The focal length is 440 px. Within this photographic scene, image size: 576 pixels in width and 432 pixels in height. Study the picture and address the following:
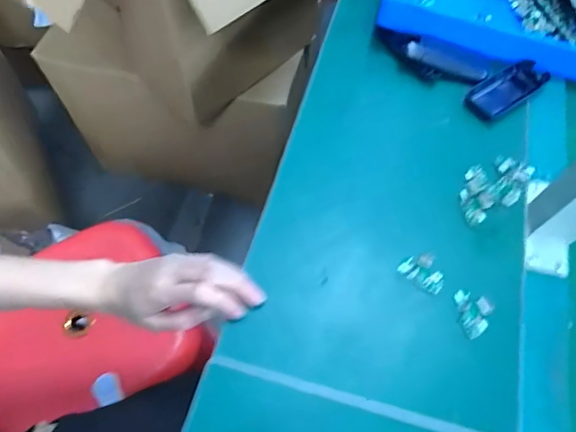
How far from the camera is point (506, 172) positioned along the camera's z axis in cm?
45.4

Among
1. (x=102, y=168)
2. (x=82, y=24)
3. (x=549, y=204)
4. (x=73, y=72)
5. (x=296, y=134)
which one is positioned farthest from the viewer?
(x=102, y=168)

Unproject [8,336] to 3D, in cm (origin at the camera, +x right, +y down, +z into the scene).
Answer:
(-40.2, 17.3, 62.7)

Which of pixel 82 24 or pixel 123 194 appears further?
pixel 123 194

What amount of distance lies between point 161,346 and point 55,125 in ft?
2.913

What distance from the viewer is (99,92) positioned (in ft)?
3.370

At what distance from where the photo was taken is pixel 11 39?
49.77 inches

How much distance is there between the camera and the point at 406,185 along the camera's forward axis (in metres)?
0.479

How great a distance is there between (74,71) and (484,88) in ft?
2.847

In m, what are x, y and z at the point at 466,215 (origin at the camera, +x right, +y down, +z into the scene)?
(0.174, -0.001, 0.430)

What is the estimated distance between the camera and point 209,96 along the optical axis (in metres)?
0.835

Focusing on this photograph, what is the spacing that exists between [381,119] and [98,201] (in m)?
1.042

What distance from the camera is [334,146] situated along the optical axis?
0.491m

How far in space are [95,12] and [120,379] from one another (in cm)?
64.4

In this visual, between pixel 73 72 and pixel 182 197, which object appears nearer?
pixel 73 72

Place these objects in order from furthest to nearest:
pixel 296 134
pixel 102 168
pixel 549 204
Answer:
1. pixel 102 168
2. pixel 296 134
3. pixel 549 204

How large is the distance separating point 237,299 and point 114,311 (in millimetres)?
125

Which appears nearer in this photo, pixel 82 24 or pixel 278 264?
pixel 278 264

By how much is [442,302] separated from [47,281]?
363 millimetres

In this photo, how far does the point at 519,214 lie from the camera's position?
0.433m

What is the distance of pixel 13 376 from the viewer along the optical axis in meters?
0.613

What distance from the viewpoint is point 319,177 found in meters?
0.480

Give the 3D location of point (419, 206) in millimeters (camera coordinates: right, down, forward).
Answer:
(139, -10, 467)
